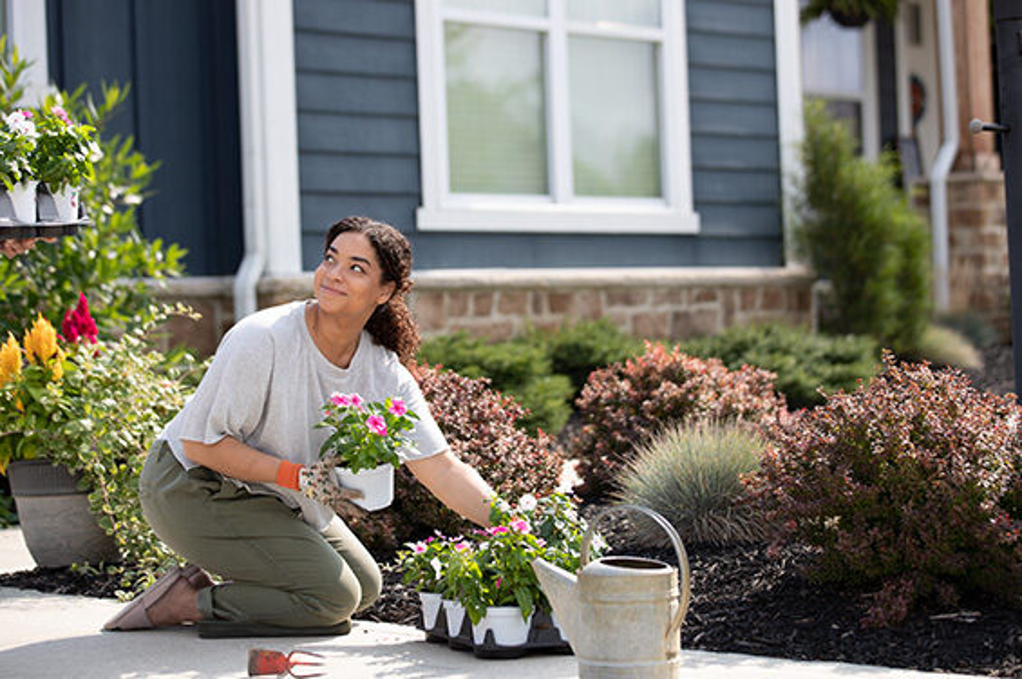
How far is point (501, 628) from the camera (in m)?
3.705
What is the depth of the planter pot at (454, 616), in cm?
378.1
